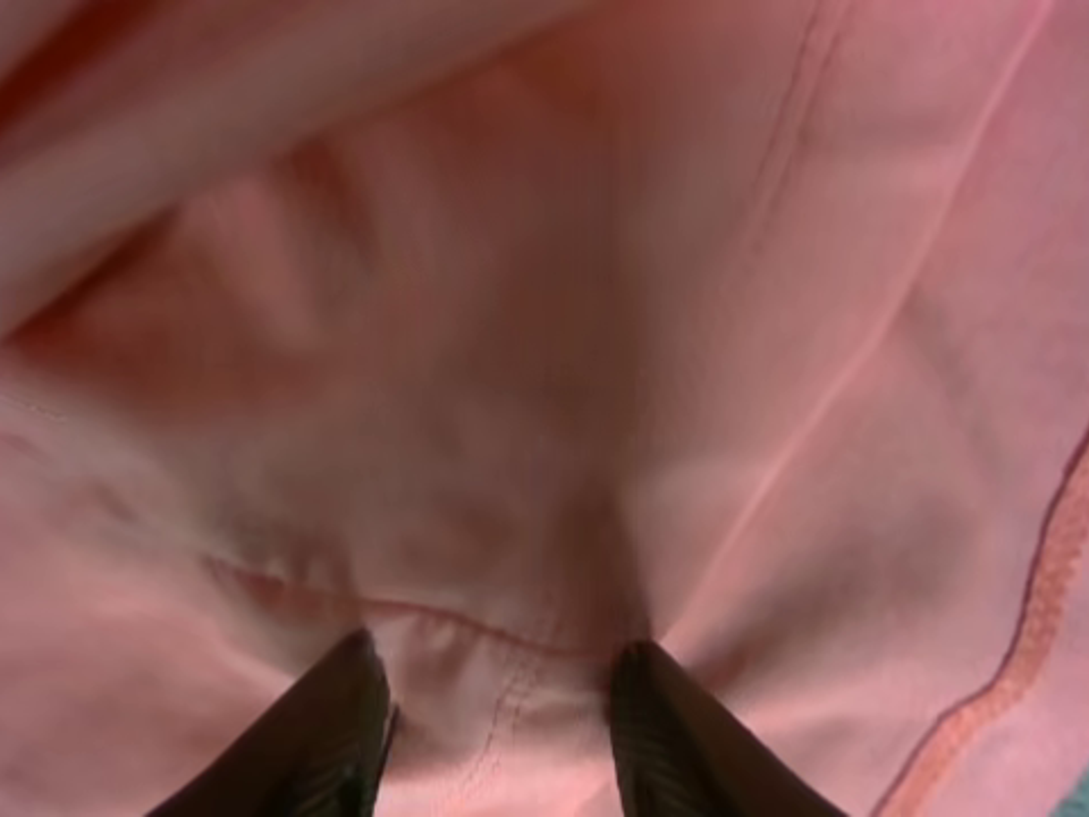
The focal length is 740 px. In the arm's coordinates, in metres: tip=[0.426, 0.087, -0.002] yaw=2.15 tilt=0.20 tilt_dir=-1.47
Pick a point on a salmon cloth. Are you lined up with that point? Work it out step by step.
Salmon cloth: at (525, 409)
Spot straight below the gripper: (496, 666)
Error right in the picture ≈ 0.003 m
Error up in the picture ≈ 0.035 m
Picture right, in the arm's axes = (cos(yaw), sin(yaw)) = (cos(2.15), sin(2.15)) = (-0.547, 0.837)
Picture up, in the arm's axes = (-sin(yaw), cos(yaw)) = (-0.837, -0.547)
Move = error right × picture right + error up × picture up = 0.003 × (-0.547, 0.837) + 0.035 × (-0.837, -0.547) = (-0.031, -0.017) m
Goal = tip + move = (0.426, 0.087) + (-0.031, -0.017) = (0.395, 0.070) m
Length of the move = √((-0.031)² + (-0.017)²) = 0.035 m
Lined up (within 0.02 m)? 0.035 ≥ 0.02, so no
